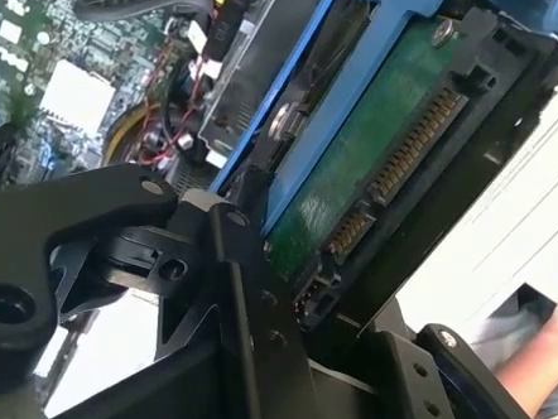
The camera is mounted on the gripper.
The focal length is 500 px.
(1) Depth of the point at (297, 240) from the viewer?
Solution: 11.8 cm.
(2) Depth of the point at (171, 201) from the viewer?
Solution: 11.2 cm.
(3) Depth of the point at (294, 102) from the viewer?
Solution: 16.2 cm.
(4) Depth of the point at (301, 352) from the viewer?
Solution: 8.2 cm.
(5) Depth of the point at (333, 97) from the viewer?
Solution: 13.2 cm.
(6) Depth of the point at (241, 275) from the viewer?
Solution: 9.4 cm.
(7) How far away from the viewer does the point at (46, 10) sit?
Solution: 35.5 cm.
